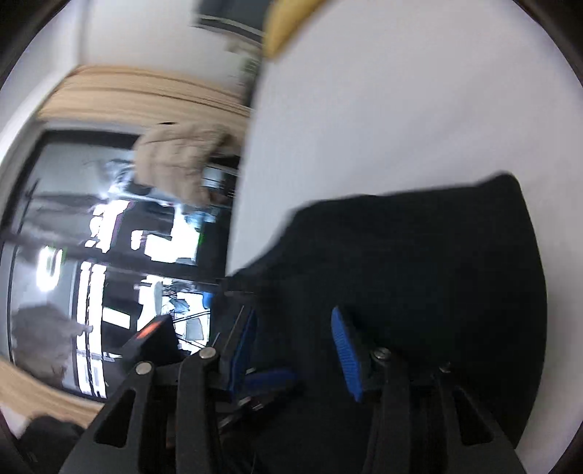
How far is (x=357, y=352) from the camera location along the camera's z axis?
3.17 inches

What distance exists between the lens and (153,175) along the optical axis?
40.50 inches

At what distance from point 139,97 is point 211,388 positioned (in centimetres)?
189.8

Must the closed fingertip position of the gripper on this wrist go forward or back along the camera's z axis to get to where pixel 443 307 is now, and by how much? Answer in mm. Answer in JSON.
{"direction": "back", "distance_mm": 47}

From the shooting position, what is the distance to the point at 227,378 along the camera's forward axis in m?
0.07

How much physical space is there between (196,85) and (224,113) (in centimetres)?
43.2

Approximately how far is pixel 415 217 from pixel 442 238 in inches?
0.80

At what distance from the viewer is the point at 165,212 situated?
2117 millimetres

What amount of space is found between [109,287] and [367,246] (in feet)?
8.38

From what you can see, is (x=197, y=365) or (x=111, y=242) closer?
(x=197, y=365)

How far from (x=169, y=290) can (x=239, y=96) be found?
6.908ft

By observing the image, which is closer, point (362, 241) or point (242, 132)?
point (362, 241)

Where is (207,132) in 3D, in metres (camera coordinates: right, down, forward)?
(-0.499, -0.707, 1.112)

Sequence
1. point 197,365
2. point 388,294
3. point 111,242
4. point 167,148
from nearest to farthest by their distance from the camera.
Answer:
point 197,365
point 388,294
point 167,148
point 111,242

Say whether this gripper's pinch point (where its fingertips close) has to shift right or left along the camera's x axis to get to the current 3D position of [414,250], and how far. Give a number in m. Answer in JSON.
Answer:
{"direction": "right", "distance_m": 0.060}

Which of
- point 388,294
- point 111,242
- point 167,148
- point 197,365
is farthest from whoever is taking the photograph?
point 111,242

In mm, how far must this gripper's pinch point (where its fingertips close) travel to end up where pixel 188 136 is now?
1338

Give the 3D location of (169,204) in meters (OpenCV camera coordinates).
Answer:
(-1.312, -0.522, 2.096)

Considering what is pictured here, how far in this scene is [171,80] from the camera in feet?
3.92

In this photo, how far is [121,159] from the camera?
4.457 ft

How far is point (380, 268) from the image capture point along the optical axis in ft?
0.38

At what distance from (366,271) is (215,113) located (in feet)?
5.51

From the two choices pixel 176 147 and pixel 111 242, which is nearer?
pixel 176 147

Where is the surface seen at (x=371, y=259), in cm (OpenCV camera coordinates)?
(4.5, 0.4, 12.2)

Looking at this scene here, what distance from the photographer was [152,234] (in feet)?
7.14

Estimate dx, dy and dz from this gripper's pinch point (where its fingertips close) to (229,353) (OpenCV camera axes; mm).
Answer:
(-26, 4, -48)

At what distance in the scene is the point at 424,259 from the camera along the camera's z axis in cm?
9.5
